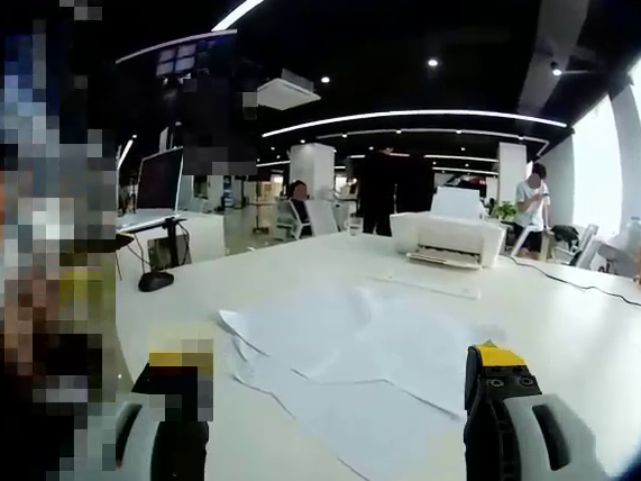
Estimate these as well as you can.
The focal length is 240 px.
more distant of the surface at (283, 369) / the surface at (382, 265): the surface at (382, 265)
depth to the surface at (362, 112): 4.16 meters
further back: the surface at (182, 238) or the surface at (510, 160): the surface at (510, 160)
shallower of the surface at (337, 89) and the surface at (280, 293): the surface at (280, 293)
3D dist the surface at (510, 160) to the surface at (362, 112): 3.59 meters
